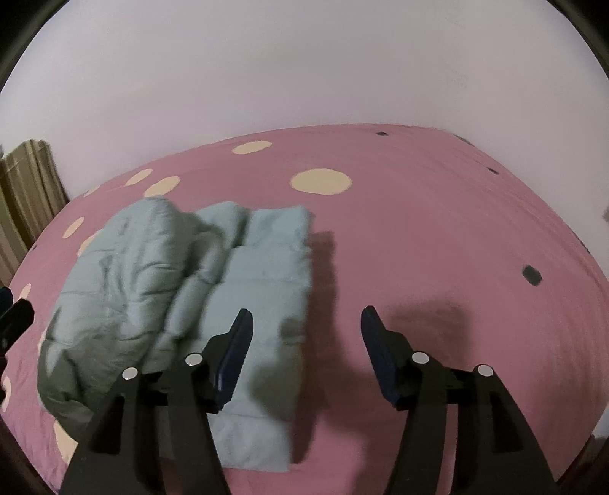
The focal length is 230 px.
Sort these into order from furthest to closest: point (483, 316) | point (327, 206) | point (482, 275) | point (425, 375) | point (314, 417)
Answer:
point (327, 206)
point (482, 275)
point (483, 316)
point (314, 417)
point (425, 375)

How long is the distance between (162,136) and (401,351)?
936 mm

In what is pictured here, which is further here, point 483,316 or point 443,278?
point 443,278

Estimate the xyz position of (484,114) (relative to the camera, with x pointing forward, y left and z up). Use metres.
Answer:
(0.542, -0.641, 0.512)

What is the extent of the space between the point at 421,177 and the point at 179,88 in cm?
79.0

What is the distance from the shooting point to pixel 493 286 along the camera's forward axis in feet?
0.659

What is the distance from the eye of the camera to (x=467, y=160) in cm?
45.3

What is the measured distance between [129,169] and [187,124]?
1.093ft

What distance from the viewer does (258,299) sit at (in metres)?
0.182

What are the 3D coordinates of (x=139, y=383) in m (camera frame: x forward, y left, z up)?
(0.055, 0.057, -0.043)

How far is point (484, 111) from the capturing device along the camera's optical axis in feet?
1.768

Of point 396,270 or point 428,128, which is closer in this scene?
point 396,270

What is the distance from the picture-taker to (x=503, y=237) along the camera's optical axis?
254 mm

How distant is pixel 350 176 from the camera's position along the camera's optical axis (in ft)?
1.290

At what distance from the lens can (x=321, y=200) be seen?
342mm

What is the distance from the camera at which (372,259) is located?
24.9cm

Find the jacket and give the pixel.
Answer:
(263, 274)

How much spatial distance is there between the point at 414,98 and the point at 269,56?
530 millimetres
